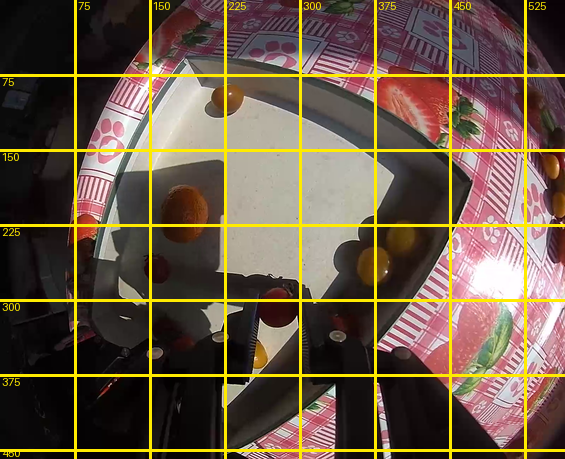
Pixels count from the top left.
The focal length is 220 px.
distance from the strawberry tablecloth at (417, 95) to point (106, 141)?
0.268 metres
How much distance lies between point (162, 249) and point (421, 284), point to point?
0.180 metres
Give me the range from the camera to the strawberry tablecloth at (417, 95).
0.103 metres
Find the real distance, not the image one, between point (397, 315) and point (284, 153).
0.114 metres
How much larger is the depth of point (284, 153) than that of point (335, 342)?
0.058 metres
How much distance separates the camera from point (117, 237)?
0.167 metres
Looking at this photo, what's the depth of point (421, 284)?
0.082 metres
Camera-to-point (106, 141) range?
0.146 metres
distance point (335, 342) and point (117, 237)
0.204 metres
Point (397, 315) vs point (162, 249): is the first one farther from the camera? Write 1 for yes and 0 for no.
0
